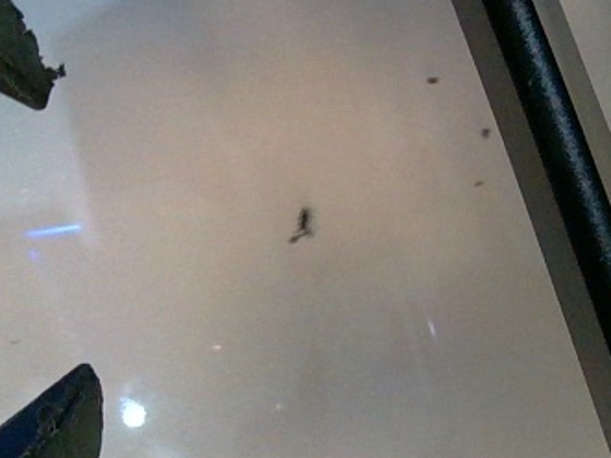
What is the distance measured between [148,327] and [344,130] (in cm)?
10.1

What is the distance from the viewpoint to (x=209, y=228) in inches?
10.61

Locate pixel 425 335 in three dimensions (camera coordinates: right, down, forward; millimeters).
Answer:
(43, 38, 262)

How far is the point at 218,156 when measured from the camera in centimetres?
27.4

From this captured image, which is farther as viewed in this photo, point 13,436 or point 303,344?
point 303,344

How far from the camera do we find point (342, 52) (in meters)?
0.282

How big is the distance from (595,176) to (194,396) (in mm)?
194

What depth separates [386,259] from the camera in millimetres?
267

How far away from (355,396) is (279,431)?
2.9 cm

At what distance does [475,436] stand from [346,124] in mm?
123

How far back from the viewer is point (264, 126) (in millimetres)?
277

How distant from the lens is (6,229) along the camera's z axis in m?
0.268

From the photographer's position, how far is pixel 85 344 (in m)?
0.261

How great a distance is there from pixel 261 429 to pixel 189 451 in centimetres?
2.6

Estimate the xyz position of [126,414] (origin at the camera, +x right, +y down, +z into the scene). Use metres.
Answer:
(-0.062, 0.064, 0.257)

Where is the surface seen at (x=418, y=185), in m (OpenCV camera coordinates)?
(0.042, -0.016, 0.272)

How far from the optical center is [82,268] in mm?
266

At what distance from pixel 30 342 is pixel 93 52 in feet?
0.359

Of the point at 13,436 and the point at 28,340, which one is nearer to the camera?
the point at 13,436

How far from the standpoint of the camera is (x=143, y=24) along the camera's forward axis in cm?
28.4
